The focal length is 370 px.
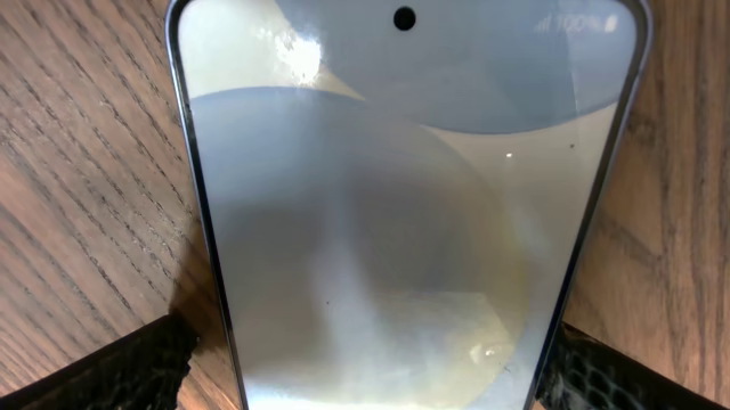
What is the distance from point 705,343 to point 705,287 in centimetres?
2.0

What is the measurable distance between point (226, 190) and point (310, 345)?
0.143 ft

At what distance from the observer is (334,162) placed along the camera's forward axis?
72 millimetres

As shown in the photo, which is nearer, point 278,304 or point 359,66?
point 359,66

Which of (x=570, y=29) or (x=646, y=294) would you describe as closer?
(x=570, y=29)

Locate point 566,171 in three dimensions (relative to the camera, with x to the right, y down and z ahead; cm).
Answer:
(4.0, -0.7, 7.3)

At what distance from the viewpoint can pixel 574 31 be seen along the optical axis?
62mm

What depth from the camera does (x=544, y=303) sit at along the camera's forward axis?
8.7 cm

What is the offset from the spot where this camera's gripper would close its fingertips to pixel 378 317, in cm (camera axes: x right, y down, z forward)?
(0.4, -0.7, -0.8)

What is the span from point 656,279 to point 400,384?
67 mm

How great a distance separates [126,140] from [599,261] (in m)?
0.107

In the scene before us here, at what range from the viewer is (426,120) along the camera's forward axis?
0.225 feet

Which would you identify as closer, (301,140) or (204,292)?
(301,140)

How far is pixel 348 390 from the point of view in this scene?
97 mm

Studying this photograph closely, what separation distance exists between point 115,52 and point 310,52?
3.7cm

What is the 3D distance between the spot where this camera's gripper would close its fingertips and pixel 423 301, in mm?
21

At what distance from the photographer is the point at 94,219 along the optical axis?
83mm

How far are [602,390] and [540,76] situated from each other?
0.203 ft

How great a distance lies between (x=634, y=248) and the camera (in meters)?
0.084

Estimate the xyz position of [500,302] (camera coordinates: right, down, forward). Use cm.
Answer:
(3.1, 2.2, 8.5)

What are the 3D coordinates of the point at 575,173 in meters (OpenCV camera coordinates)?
(0.042, -0.006, 0.074)

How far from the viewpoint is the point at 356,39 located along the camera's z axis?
63 millimetres

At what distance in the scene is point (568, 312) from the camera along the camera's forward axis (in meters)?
0.092

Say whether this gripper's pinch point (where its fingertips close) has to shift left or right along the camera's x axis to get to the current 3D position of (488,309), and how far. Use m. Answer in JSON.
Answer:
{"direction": "right", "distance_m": 0.030}
